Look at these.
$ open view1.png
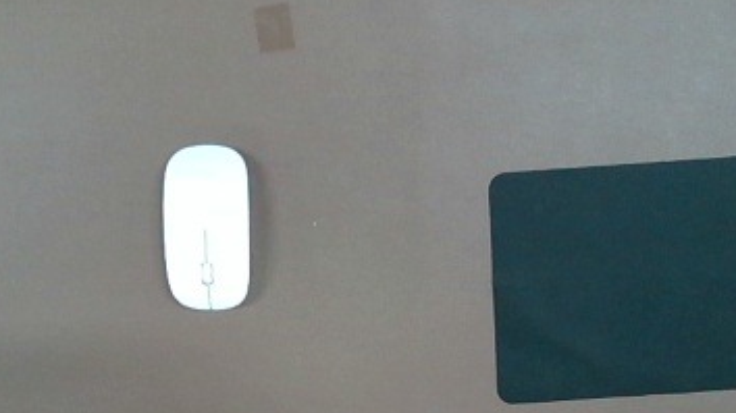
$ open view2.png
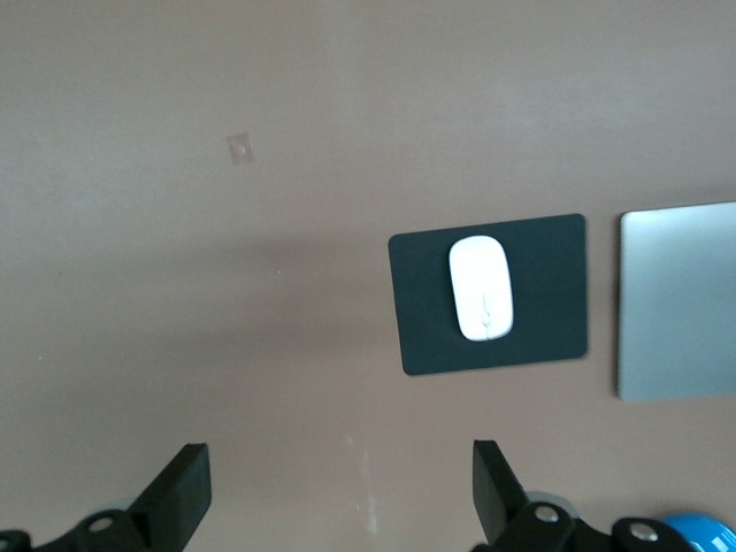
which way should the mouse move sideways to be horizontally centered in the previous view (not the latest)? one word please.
Right

